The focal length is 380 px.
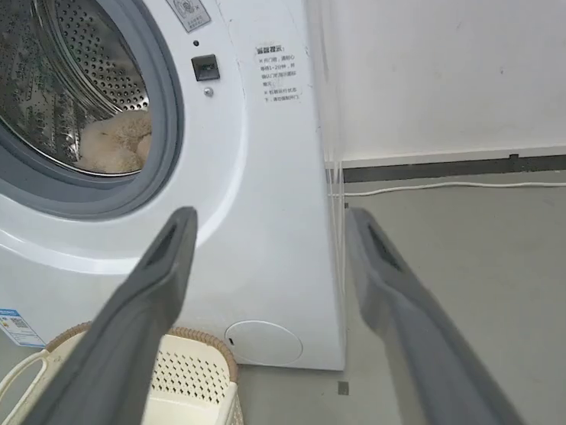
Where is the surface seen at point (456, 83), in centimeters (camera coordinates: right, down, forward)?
(37.0, -27.7, 81.1)

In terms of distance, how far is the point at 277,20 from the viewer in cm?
28.2

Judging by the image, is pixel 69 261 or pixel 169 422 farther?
pixel 169 422

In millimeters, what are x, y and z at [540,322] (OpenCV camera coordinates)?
(411, 175, 622)

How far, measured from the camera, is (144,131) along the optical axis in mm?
585

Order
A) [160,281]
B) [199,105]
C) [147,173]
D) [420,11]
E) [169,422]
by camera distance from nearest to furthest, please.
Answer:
[160,281] < [199,105] < [147,173] < [169,422] < [420,11]

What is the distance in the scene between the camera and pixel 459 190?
0.912m

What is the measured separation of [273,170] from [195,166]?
0.093 metres

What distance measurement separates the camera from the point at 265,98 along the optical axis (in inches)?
12.64

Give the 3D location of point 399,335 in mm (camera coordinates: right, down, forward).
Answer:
(24, 25, 79)

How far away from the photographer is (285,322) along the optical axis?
513 millimetres

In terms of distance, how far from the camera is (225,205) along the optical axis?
1.333 feet

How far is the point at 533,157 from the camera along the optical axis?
0.875 meters

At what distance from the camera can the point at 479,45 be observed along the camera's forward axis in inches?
29.87

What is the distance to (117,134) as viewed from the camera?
578 mm

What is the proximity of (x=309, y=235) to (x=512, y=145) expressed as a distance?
27.73 inches

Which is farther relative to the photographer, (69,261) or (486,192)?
(486,192)

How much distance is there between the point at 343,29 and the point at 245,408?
0.729 metres

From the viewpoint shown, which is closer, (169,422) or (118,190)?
(118,190)

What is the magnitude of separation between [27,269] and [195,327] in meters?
0.262

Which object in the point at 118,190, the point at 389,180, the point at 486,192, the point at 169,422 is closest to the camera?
the point at 118,190

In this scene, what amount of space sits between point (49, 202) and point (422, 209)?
0.750 m

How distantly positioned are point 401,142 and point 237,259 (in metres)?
0.619
